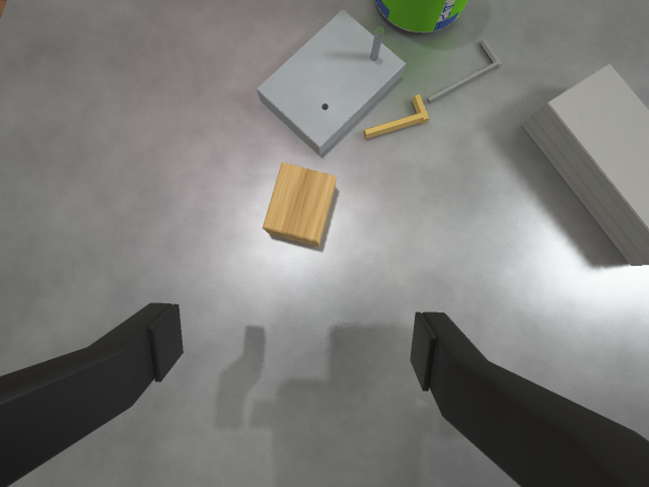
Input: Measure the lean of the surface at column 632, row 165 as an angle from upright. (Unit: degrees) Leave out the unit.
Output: 90
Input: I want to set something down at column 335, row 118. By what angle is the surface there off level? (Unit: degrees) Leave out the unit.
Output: 0
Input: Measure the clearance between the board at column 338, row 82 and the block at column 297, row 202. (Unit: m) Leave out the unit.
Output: 0.020
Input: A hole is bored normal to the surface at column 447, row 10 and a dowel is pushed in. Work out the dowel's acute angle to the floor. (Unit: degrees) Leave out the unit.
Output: 0
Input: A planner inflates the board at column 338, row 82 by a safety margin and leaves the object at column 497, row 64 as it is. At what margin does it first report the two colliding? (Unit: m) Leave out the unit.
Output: 0.027
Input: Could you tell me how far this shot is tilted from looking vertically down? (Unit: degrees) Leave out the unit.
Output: 8
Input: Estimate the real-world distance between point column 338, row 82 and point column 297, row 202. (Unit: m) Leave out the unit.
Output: 0.095
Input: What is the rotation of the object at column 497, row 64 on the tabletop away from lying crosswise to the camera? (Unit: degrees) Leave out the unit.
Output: 29
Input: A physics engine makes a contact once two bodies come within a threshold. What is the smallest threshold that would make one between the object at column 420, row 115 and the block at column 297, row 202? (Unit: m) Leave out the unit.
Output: 0.043
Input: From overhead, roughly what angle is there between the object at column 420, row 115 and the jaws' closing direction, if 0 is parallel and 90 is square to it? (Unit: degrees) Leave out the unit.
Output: 19
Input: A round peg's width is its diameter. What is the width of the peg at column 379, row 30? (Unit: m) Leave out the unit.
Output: 0.006
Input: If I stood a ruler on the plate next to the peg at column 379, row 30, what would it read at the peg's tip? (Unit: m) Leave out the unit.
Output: 0.025
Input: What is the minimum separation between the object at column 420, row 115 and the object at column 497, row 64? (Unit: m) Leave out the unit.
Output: 0.004
